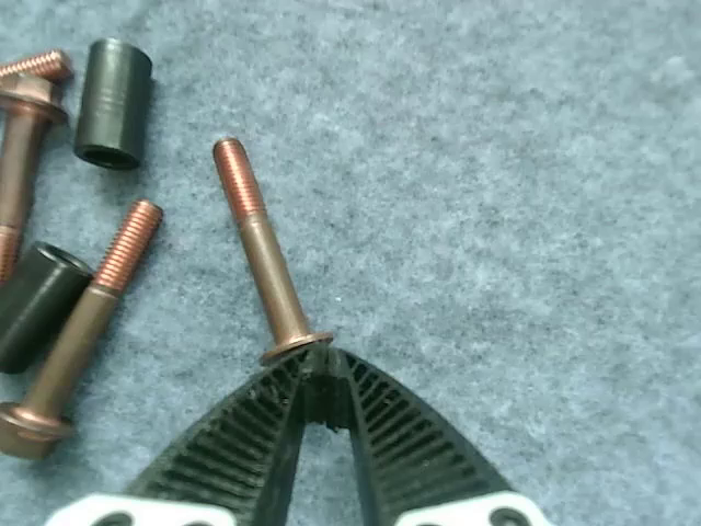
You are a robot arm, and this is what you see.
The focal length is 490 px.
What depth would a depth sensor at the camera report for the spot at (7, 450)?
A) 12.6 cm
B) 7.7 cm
A) 12.6 cm
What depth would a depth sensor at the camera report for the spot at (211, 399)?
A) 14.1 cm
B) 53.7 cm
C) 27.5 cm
A) 14.1 cm
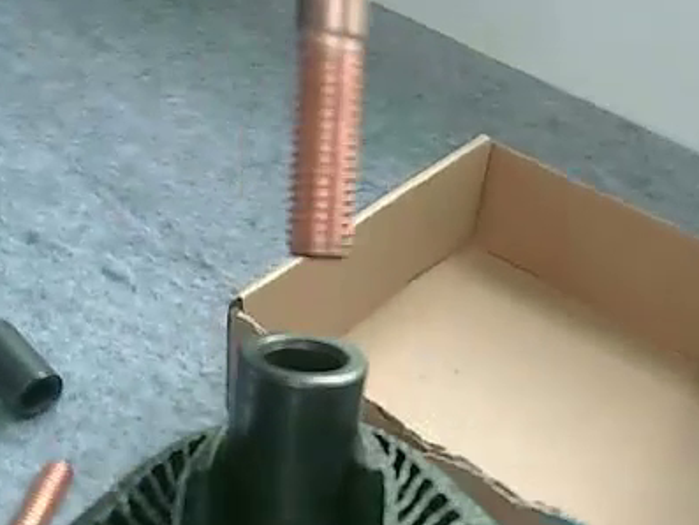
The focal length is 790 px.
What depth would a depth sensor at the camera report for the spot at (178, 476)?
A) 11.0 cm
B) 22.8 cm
A) 11.0 cm
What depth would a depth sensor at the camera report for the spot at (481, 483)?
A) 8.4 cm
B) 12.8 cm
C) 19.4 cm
C) 19.4 cm
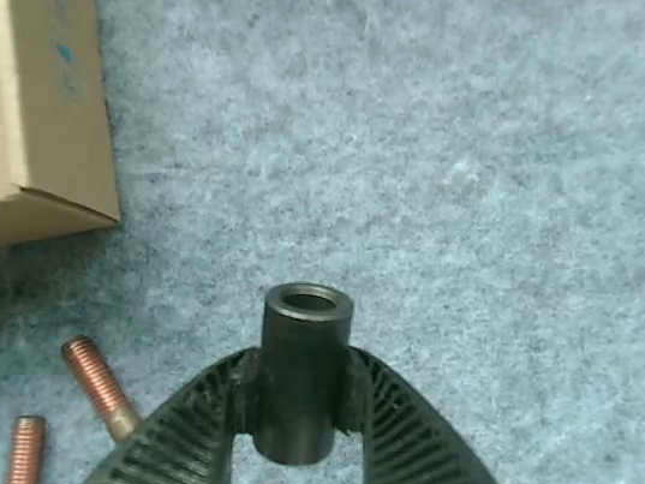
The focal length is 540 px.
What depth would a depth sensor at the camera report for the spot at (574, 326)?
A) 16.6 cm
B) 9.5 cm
A) 16.6 cm
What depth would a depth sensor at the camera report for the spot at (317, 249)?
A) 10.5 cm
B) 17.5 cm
B) 17.5 cm
